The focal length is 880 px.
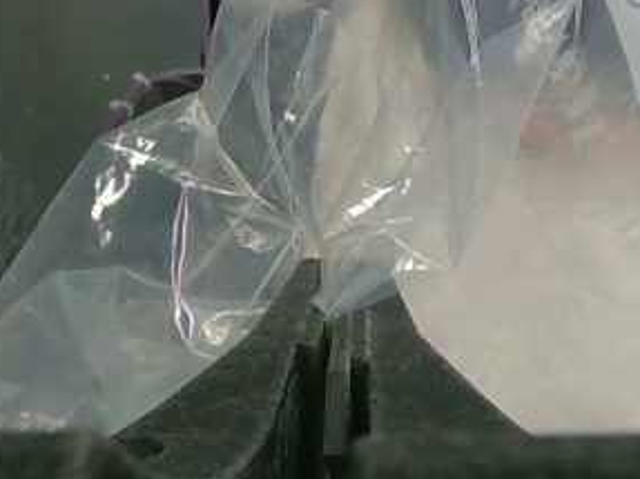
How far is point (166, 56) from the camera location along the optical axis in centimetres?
76.8

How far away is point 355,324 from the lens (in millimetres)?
110

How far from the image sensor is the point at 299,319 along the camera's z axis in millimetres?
112

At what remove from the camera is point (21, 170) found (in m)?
0.690

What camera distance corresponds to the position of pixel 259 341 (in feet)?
0.344

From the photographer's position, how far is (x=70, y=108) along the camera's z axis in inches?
28.69

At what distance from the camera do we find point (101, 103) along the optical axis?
2.405 feet
